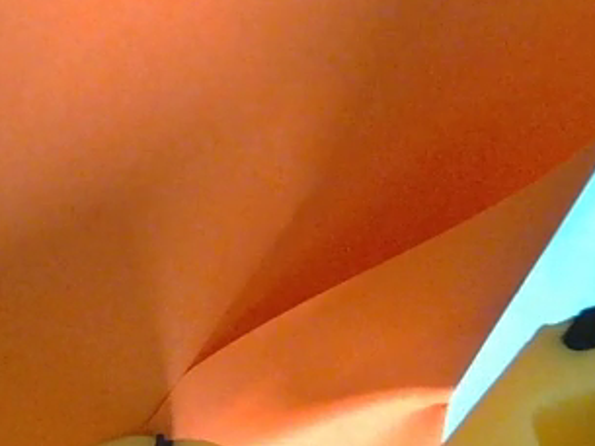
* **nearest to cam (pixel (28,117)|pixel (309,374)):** pixel (28,117)
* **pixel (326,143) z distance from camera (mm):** 93
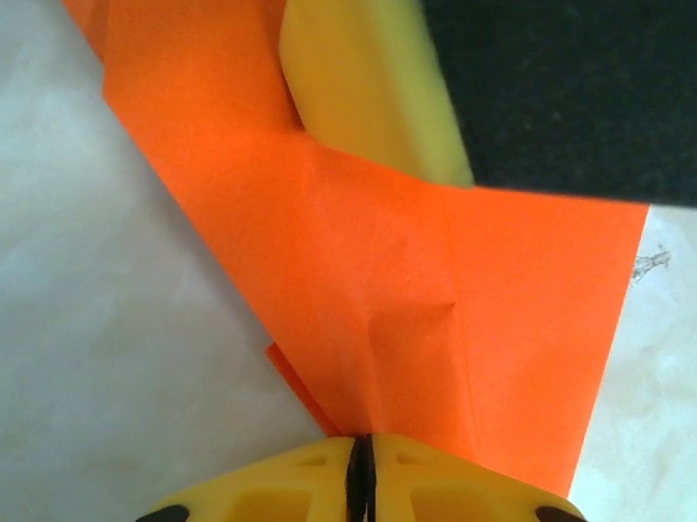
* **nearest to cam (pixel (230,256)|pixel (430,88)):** pixel (430,88)
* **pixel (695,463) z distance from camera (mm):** 117
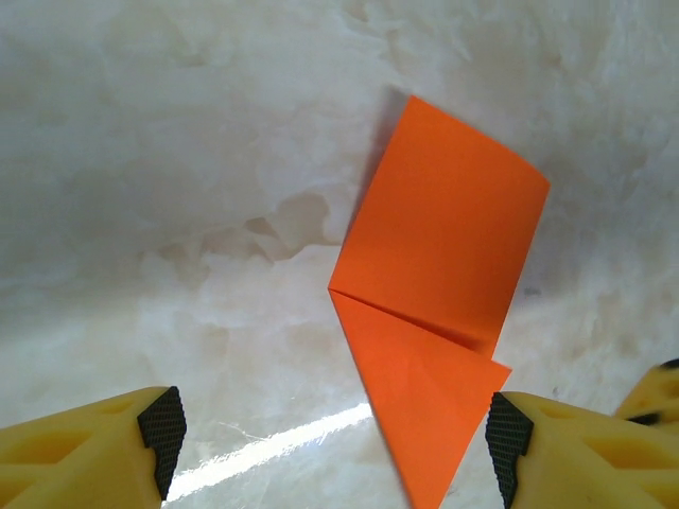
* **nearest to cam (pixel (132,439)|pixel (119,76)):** pixel (132,439)
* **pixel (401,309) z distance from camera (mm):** 209
